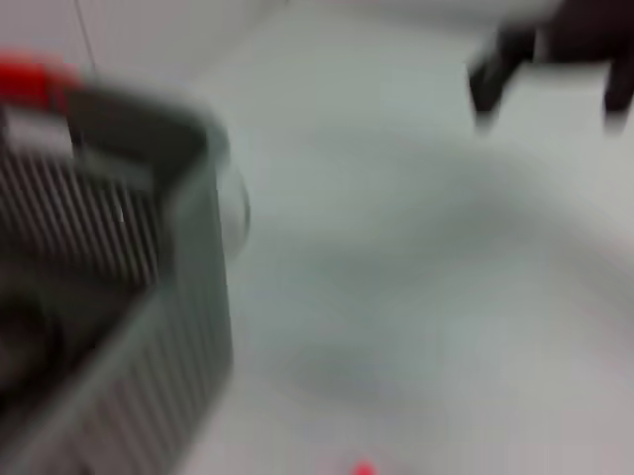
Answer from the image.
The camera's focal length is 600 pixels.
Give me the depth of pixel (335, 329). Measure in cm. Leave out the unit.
44.3
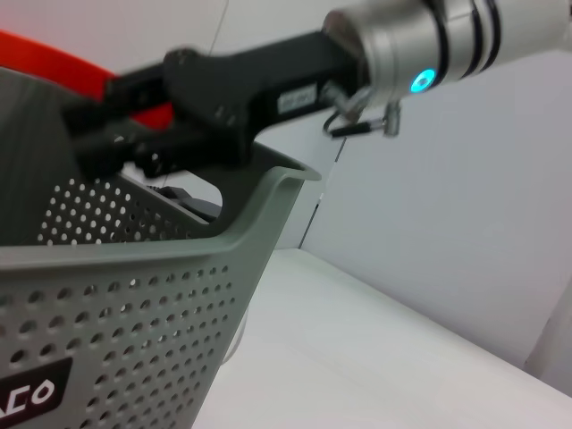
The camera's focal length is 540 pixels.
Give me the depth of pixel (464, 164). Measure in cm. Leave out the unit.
83.4
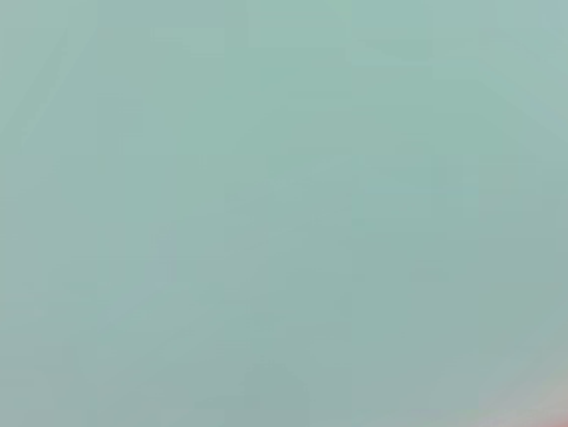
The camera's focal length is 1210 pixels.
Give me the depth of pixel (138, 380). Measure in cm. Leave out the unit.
26.3
